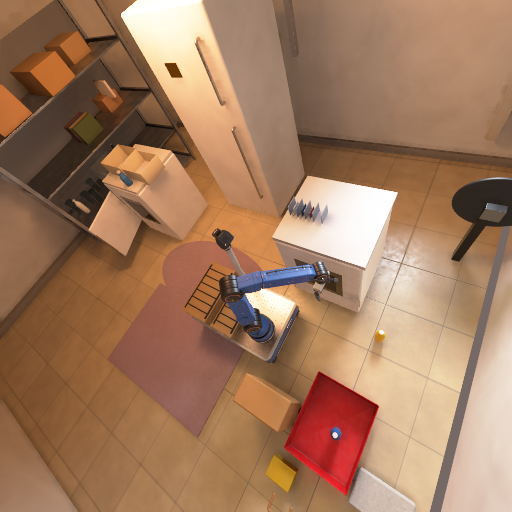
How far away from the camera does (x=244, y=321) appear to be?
5.726 ft

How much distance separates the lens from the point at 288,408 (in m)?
1.70

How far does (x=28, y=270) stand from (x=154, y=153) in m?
2.40

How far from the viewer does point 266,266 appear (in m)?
2.78

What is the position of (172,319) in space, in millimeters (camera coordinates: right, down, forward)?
(-871, 663, 2780)

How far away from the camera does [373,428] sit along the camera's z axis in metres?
1.89

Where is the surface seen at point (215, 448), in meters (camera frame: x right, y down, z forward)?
(-0.321, 1.525, 2.111)

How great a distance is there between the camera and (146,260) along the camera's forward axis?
3.32 meters

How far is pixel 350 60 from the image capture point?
96.57 inches

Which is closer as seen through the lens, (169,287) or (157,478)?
(157,478)

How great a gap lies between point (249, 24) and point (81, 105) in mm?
2456

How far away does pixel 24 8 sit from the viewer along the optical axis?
2.74 meters

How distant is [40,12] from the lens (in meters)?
2.61

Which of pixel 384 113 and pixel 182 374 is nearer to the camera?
pixel 182 374

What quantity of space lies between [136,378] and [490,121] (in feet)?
13.04

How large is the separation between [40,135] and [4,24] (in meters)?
1.04

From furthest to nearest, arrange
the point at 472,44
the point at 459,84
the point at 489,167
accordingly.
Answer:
the point at 489,167 > the point at 459,84 > the point at 472,44

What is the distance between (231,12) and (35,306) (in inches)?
155.99

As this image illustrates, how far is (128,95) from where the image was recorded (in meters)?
3.29

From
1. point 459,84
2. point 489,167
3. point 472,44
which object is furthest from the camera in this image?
point 489,167

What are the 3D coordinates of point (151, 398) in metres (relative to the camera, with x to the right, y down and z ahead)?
(-0.963, 1.313, 2.456)

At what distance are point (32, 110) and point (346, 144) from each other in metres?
3.22
